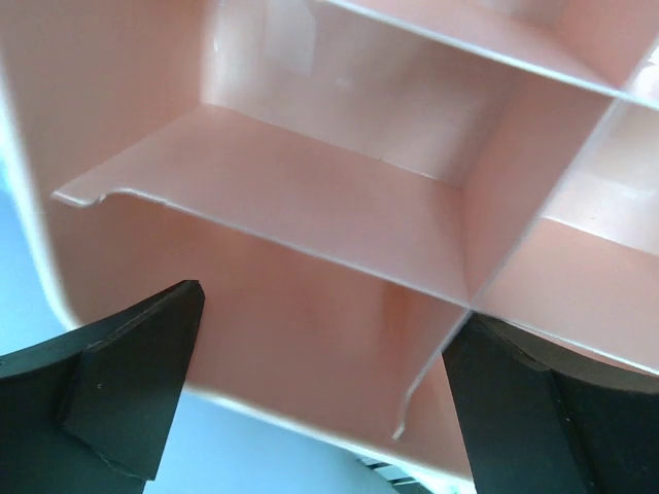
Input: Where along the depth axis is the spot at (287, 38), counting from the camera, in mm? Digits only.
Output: 140
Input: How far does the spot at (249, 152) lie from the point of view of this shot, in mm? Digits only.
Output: 141
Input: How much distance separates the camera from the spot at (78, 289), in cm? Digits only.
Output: 12.3
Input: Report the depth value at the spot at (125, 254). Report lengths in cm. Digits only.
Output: 13.8
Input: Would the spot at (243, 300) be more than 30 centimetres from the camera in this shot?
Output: no
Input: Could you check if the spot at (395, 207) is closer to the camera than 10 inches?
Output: yes
